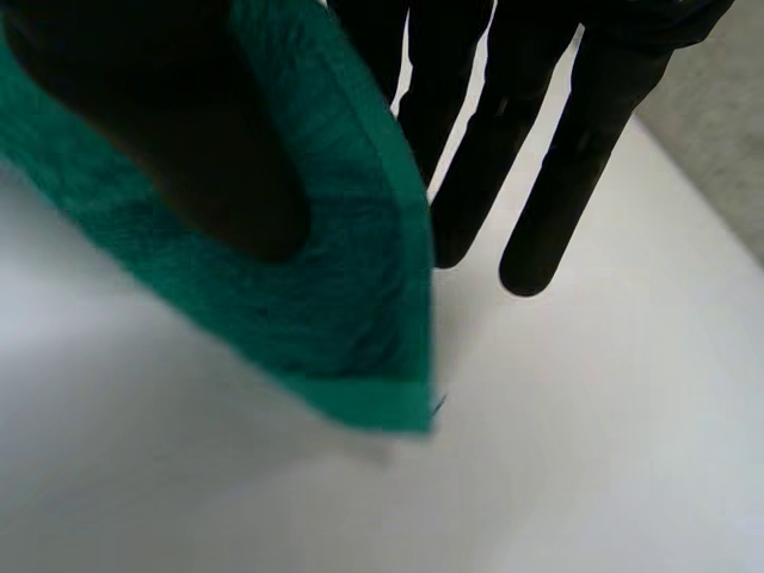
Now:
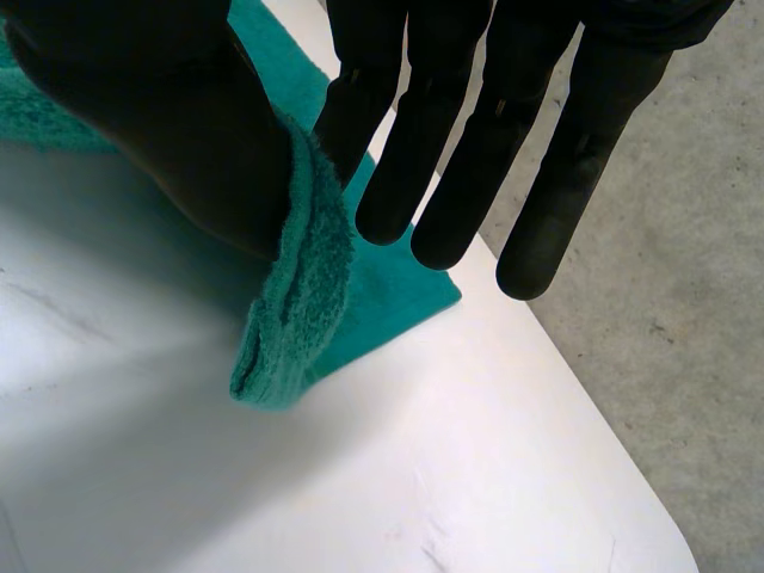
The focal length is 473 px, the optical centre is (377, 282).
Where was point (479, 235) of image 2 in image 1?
[693, 187]
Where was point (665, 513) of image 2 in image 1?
out of view
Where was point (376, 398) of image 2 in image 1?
[637, 406]
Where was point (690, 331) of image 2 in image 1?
out of view
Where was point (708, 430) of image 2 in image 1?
out of view
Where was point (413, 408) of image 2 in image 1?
[679, 417]
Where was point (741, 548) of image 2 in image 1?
out of view
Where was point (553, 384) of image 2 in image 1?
out of view
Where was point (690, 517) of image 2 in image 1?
out of view
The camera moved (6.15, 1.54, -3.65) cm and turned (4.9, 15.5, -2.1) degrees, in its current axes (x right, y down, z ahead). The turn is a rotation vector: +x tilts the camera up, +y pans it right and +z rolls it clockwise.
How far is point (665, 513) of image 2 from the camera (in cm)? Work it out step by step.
In image 1: out of view, so can't triangulate
Depth: about 52.9 cm
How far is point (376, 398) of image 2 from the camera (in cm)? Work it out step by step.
In image 1: (637, 406)
Lens distortion: small
Without the rotation = (637, 406) rotated by (-4.9, -15.5, 2.1) degrees = (488, 442)
Disparity in x = 488 - 376 = 112 px
Pixels from centre = 488 - 377 = 111 px
Depth = (focal length * move right - pixels from centre * move ahead) / disparity = (473 * 6.15 - 111 * (-3.65)) / 112 = (2908.95 - (-405.15)) / 112 = 3314.1 / 112 = 29.6 cm
